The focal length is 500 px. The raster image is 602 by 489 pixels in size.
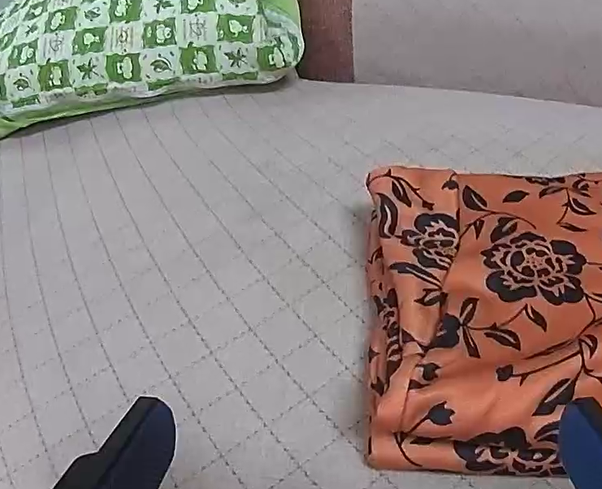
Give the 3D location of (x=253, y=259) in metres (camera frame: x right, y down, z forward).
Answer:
(-0.039, 0.012, 0.408)

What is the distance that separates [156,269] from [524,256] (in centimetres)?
28.9

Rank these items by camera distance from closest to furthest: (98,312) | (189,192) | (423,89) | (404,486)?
1. (404,486)
2. (98,312)
3. (189,192)
4. (423,89)

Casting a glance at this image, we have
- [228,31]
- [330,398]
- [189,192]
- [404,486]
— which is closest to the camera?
[404,486]

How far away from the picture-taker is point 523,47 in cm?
61.8

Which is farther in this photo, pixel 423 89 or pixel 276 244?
pixel 423 89

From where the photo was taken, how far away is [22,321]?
1.217 feet

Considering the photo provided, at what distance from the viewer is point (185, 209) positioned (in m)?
0.467

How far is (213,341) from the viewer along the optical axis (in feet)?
1.135

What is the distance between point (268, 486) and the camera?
0.260 metres

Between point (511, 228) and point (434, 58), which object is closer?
point (511, 228)

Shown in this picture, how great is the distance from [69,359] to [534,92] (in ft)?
2.198

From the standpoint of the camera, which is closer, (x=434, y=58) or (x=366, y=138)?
(x=366, y=138)

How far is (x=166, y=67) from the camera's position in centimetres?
58.6

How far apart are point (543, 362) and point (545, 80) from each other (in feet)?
1.788

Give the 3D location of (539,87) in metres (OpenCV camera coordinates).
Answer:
(0.339, -0.233, 0.639)

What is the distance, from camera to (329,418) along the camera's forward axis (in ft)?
0.958

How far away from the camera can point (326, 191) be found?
475 millimetres

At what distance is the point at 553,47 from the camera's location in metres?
0.606

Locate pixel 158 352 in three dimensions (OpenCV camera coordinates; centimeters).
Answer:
(-10.3, 7.6, 34.1)

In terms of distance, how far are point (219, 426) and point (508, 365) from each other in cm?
17.6

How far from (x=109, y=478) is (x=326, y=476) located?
20.7 cm
